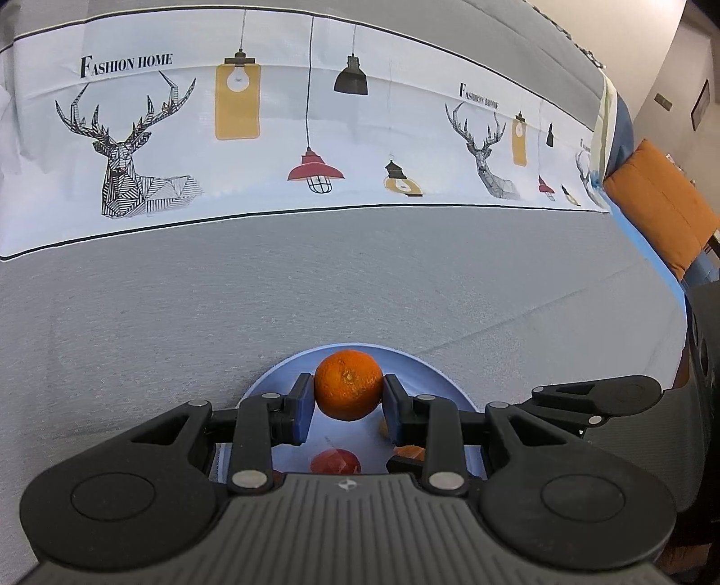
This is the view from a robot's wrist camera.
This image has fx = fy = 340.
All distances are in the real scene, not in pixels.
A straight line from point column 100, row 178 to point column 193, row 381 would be 11.2 inches long.
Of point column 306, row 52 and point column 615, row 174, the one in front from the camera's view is point column 306, row 52.
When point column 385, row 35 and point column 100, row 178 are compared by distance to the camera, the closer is point column 100, row 178.
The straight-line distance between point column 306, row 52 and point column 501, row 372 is 18.6 inches.
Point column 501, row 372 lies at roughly 12.2 inches from the camera.
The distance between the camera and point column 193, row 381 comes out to 8.7 inches.
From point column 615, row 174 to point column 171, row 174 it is 61.2 inches.
